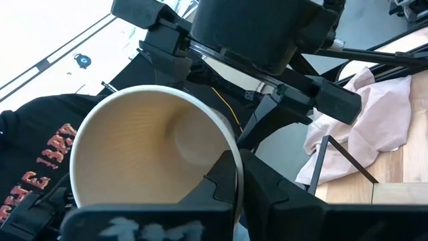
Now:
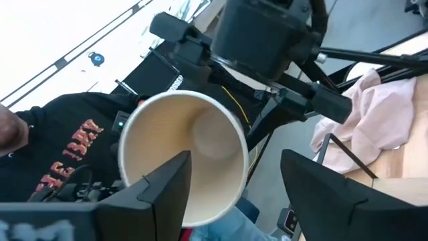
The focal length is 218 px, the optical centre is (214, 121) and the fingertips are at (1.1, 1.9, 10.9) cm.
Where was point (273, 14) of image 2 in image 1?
out of view
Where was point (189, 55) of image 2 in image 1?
[163, 43]
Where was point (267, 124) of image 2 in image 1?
[266, 125]
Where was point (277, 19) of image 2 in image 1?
out of view
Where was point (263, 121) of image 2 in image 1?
[260, 122]
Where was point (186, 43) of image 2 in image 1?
[159, 29]
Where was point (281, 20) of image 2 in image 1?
out of view
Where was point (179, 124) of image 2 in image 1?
[152, 127]
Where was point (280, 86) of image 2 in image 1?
[278, 82]
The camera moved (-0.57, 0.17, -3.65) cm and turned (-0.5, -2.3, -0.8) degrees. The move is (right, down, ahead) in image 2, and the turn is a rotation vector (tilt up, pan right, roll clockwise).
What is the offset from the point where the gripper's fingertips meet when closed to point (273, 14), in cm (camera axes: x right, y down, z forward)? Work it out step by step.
Same point in image 1: out of view, so can't triangulate
Depth ≈ 12.6 cm
Right of the camera = (x - centre x) × depth / focal length = (273 - 214) × 12.6 / 218 = 3.4 cm
Down from the camera = (y - centre y) × depth / focal length = (14 - 121) × 12.6 / 218 = -6.2 cm
From the fingertips = (right, down, depth) - fingertips = (3.4, -6.2, 12.6) - (1.1, 1.9, 10.9) = (2.3, -8.1, 1.7) cm
Between the fingers? no
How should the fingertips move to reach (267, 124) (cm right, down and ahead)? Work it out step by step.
Same point in image 1: (266, 125)
Lens distortion: small
Without the rotation = (266, 125) rotated by (0.5, 2.3, 0.8) degrees = (275, 124)
Parallax in x = 275 - 267 = 8 px, too small to triangulate
Depth ≈ 19.6 cm
Right of the camera = (x - centre x) × depth / focal length = (267 - 214) × 19.6 / 218 = 4.8 cm
Down from the camera = (y - centre y) × depth / focal length = (124 - 121) × 19.6 / 218 = 0.3 cm
From the fingertips = (right, down, depth) - fingertips = (4.8, 0.3, 19.6) - (1.1, 1.9, 10.9) = (3.7, -1.6, 8.7) cm
Between the fingers? no
